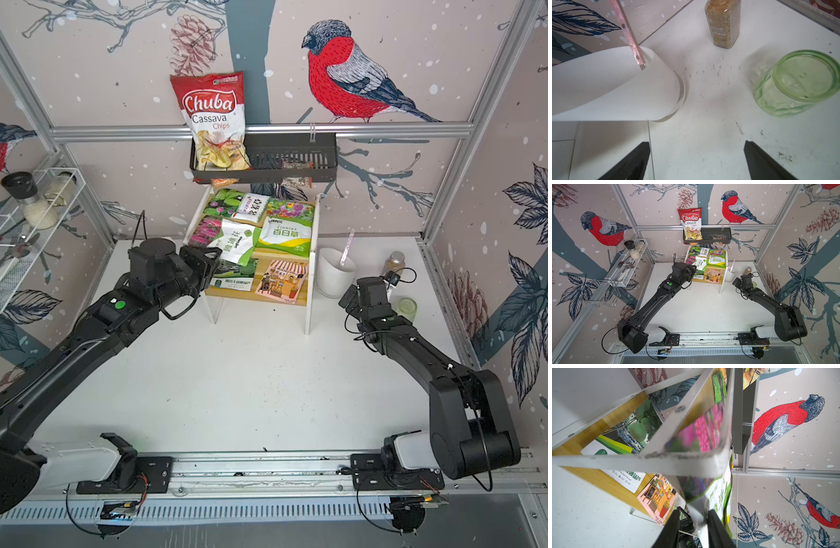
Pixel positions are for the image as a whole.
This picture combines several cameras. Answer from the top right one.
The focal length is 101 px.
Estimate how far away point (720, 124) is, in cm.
19.2
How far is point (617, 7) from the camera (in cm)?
14.6
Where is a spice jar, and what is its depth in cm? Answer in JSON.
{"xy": [723, 23], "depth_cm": 17.6}
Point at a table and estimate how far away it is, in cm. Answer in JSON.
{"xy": [707, 101], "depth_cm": 21.4}
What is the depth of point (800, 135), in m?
0.151
